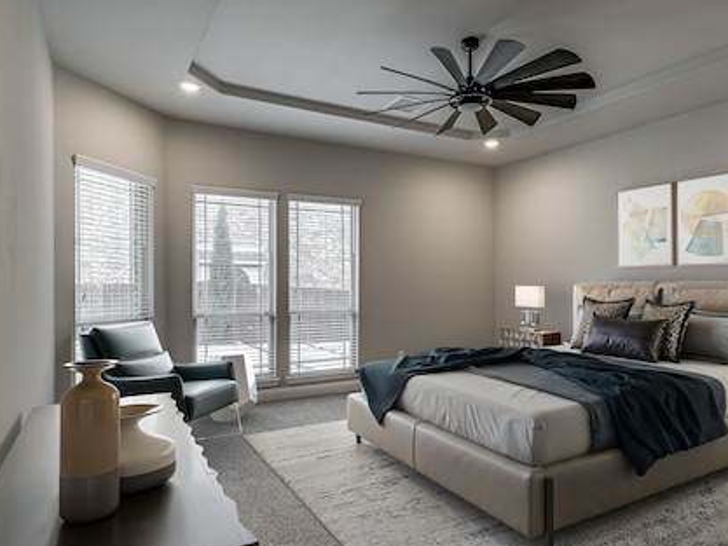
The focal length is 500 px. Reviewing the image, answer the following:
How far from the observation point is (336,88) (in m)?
4.44

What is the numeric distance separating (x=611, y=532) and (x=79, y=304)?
3.98 m

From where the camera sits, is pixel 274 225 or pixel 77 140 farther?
pixel 274 225

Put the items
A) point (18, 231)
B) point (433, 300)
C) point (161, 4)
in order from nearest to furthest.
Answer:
point (18, 231) < point (161, 4) < point (433, 300)

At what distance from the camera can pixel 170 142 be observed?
198 inches

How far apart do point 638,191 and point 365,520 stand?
13.7 feet

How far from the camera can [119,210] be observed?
4445 millimetres

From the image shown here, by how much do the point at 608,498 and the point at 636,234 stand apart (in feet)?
10.6

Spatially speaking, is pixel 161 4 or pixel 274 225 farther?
pixel 274 225

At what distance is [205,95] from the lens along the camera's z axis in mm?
4415

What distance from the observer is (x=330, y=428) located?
447 cm

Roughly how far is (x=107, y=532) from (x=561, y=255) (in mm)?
5648

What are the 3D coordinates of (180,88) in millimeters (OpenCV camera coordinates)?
(-1527, -1549, 4244)

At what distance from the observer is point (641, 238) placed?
4.95 meters

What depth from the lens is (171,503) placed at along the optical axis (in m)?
1.23

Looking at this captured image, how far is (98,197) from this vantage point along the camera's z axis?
421cm

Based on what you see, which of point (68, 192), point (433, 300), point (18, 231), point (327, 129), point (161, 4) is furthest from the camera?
point (433, 300)

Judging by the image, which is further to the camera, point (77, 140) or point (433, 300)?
point (433, 300)

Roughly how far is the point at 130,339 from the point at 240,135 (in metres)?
2.49

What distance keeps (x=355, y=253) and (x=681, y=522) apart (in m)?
4.11

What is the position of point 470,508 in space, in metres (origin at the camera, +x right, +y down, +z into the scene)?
(0.63, 1.38, 2.91)

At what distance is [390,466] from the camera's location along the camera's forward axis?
355cm

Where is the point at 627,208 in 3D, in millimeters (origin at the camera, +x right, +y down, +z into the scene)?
(2730, -668, 5079)
